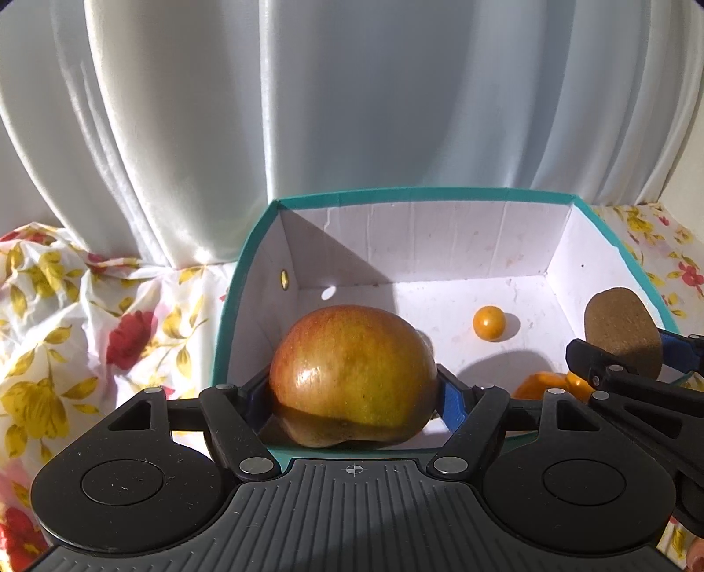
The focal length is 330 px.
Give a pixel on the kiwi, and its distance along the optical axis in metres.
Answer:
(623,337), 0.120 metres

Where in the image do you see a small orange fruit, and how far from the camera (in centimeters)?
[489, 322], 26.3 centimeters

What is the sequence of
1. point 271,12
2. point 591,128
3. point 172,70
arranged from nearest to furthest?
point 271,12
point 172,70
point 591,128

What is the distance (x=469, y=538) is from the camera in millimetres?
40

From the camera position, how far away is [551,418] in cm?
7.2

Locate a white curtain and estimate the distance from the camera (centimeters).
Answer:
(352,110), 28.4 centimeters

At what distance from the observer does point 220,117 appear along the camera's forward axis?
0.262 m

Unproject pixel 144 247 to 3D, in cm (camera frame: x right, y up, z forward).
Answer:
(-26.7, 5.5, 36.3)

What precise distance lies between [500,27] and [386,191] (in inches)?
8.97

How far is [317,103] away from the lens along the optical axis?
0.265m

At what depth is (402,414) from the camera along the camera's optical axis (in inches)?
3.93

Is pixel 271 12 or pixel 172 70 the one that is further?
pixel 172 70

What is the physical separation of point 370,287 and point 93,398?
30.8 centimetres

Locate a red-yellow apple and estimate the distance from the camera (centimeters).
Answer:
(352, 374), 9.8 centimeters

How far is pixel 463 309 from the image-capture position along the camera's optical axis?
30.4 cm

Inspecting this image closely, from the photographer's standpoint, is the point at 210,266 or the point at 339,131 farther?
the point at 210,266

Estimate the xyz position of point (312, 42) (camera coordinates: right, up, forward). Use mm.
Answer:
(-33, 211, 220)

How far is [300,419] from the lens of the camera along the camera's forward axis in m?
0.101

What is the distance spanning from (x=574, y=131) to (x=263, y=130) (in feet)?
1.275

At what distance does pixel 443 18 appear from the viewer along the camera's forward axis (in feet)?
0.748

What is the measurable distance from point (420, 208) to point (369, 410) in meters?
0.214
